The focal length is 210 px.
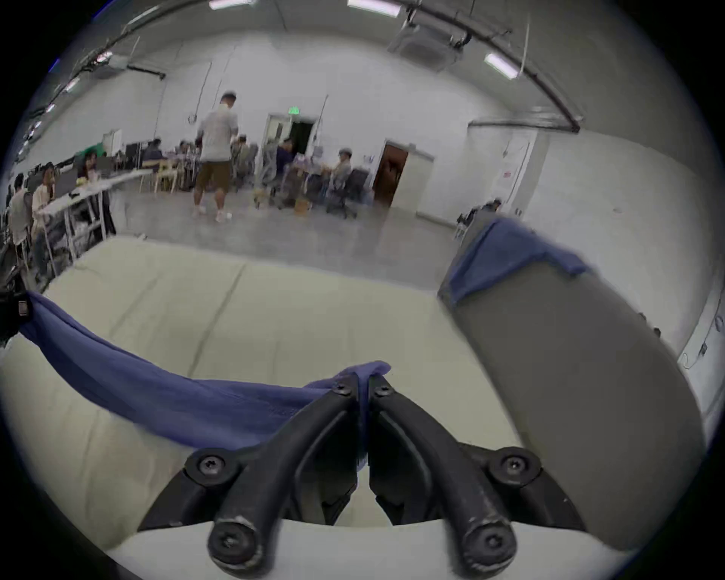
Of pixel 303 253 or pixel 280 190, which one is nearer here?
pixel 303 253

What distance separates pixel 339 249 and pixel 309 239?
1.295 ft

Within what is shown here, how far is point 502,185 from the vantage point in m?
5.798

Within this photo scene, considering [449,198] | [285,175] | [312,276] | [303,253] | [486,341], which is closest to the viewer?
[486,341]

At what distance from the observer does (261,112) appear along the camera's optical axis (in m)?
4.358

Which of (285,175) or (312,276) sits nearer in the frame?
(312,276)

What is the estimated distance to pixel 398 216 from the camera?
5.752 metres

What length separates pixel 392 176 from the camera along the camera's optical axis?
606.9cm

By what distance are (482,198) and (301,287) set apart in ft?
26.312

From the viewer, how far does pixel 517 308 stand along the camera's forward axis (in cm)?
58.3

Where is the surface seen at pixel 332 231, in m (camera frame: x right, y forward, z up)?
(-0.445, 3.062, 0.866)

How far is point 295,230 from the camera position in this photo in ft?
8.904

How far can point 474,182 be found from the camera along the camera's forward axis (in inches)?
245.85

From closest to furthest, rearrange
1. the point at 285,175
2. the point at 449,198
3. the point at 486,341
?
the point at 486,341
the point at 285,175
the point at 449,198

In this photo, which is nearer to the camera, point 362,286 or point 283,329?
point 283,329

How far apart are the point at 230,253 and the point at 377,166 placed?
5.529 metres

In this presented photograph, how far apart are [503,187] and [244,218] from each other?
760.7cm

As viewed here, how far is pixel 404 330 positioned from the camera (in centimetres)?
77.4

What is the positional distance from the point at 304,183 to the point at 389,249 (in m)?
2.161

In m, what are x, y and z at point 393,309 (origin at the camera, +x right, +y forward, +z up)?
(0.128, 0.883, -0.078)

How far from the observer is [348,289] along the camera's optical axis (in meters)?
0.920

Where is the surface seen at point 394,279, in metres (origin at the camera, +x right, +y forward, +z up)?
(0.346, 2.297, 0.110)

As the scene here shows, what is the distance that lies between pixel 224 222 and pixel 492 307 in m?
2.945
